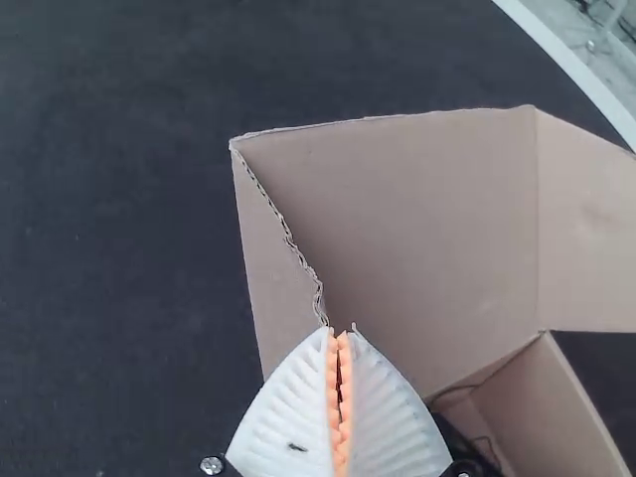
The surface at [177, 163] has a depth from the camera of 39.7 cm.
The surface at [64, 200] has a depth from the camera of 34.5 cm.
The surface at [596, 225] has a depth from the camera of 24.4 cm.
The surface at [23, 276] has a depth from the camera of 30.1 cm.
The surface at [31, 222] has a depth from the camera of 32.6 cm.
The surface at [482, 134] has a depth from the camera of 23.7 cm.
